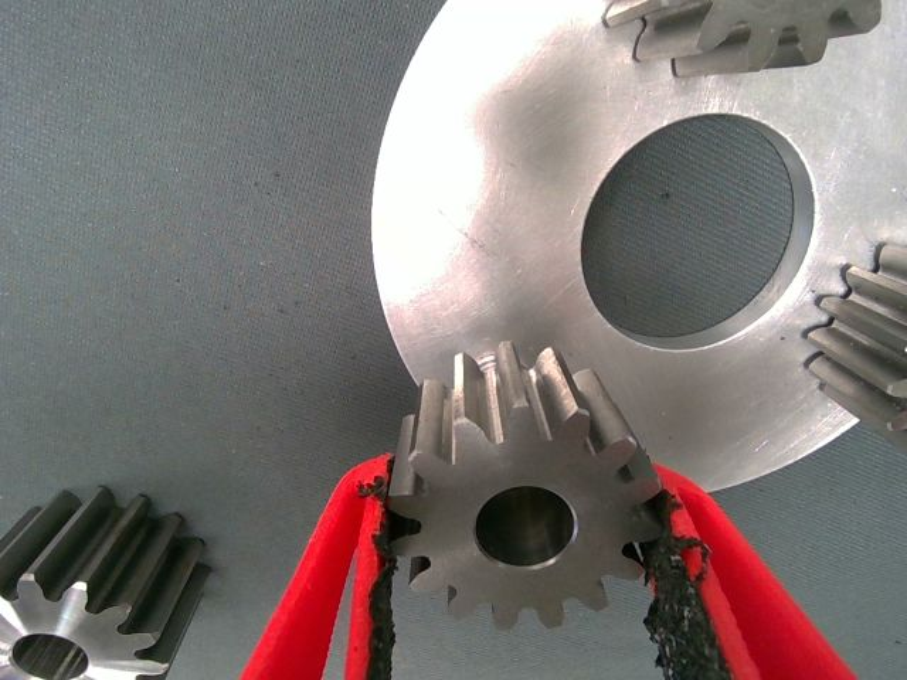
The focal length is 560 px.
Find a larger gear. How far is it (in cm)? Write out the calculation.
Pixel: (525, 475)
Edge pixels: (391, 485), (659, 485)
Span in the image = 659 - 391 = 268 px
Real span: about 3.9 cm
Depth = focal length * real span / span in the image = 560 * 3.9 / 268 = 8.1 cm
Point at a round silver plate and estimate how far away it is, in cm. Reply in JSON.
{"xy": [525, 98], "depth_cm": 10.5}
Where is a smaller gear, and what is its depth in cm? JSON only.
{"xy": [710, 36], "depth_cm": 8.0}
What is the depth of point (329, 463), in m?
0.144
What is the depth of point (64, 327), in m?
0.125
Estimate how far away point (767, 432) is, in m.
0.140
